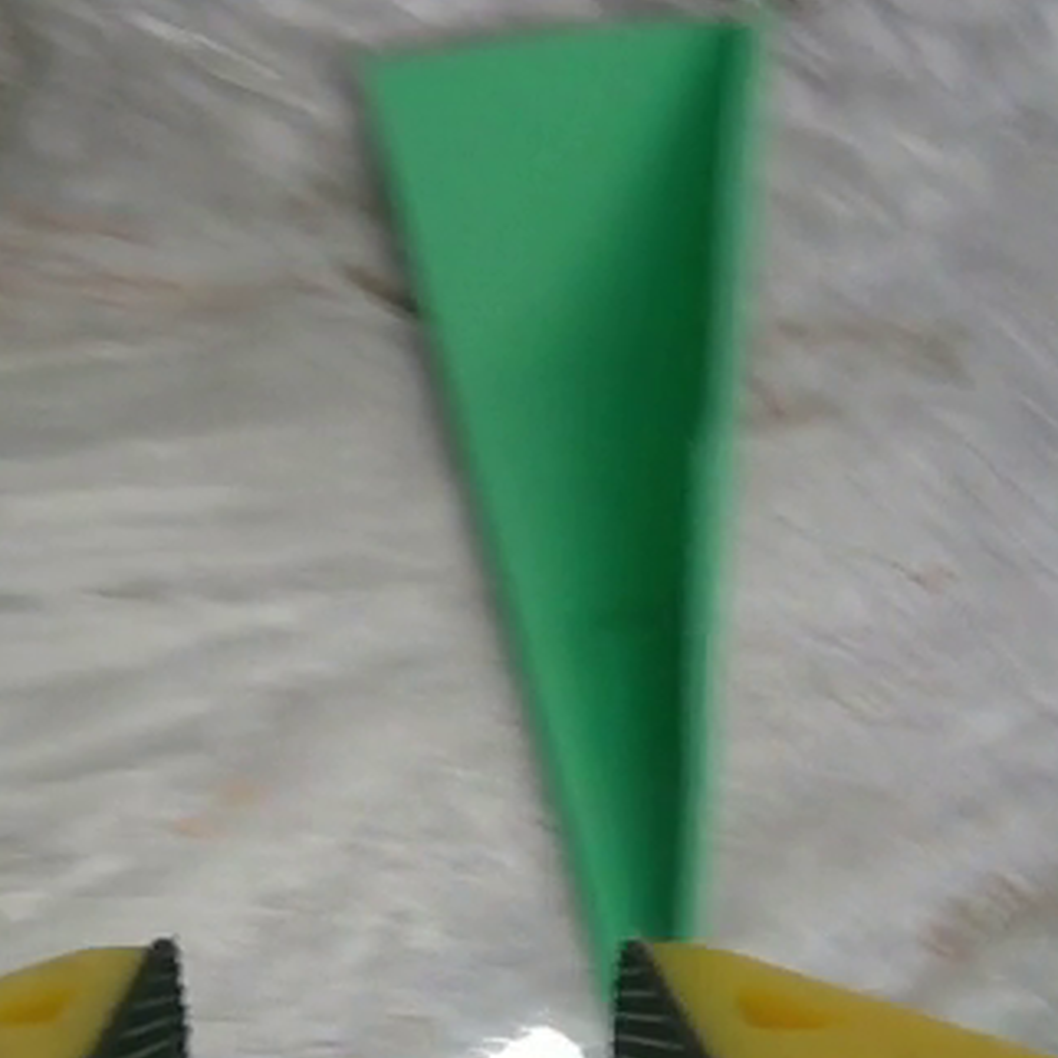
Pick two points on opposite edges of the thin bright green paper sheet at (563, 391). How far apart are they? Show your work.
True size ≈ 14.7 cm
Edge pixels: (563, 31), (563, 839)
Apparent size = 839 - 31 = 808 px
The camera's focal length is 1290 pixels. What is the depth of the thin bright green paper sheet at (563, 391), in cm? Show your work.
Distance = focal length · true size / apparent size = 1290 · 14.7 / 808 = 23.5 cm
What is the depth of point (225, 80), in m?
0.211
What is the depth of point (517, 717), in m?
0.214
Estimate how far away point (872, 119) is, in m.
0.274
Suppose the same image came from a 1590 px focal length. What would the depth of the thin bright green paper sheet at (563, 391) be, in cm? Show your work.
Distance = focal length · true size / apparent size = 1590 · 14.7 / 808 = 28.9 cm
